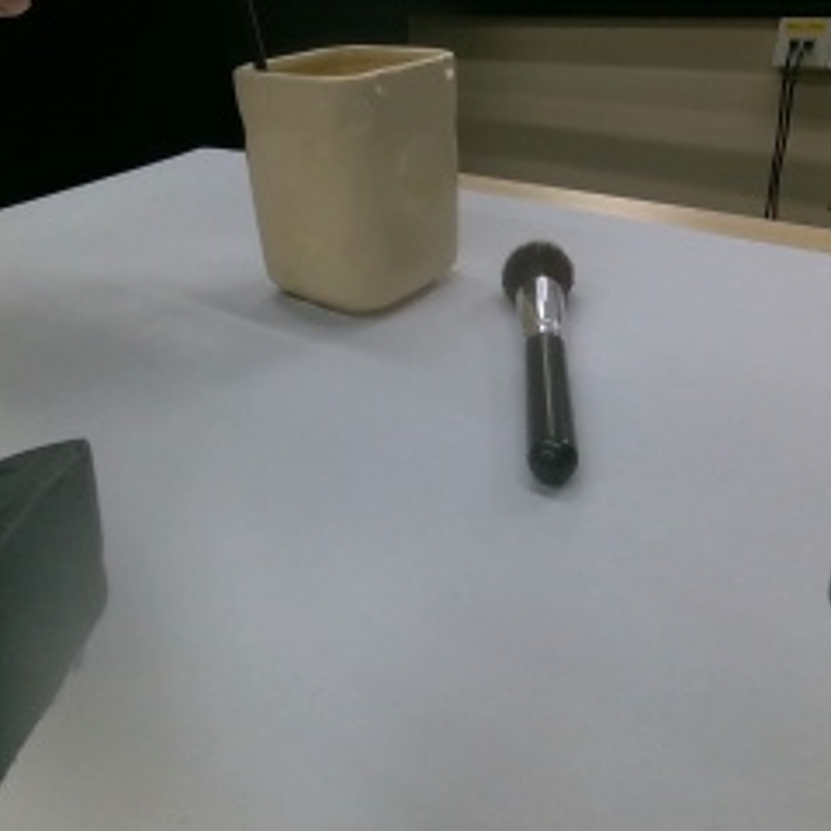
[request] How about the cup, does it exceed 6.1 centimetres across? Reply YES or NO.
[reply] YES
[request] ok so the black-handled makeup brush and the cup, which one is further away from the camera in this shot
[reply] the cup
